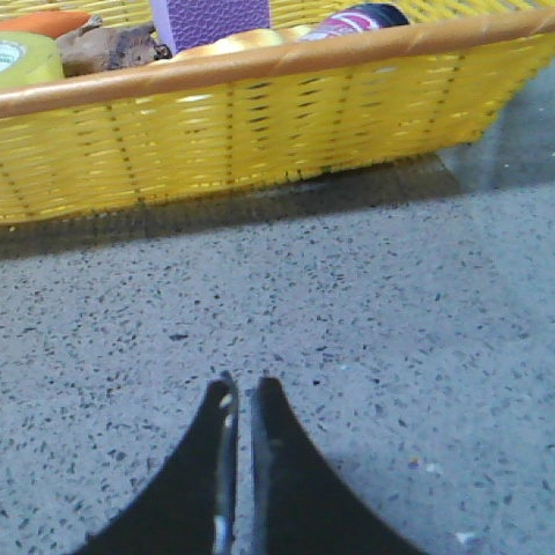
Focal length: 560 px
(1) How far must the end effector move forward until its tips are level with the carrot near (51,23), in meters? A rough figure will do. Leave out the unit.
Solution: 0.32
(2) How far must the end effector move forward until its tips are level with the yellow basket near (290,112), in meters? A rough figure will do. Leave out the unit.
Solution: 0.12
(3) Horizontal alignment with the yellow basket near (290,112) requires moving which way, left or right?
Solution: right
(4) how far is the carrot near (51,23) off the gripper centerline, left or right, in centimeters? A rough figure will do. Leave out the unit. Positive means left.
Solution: 12
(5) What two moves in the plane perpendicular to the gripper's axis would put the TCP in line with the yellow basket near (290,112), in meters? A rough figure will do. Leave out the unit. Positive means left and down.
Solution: (-0.02, -0.05)
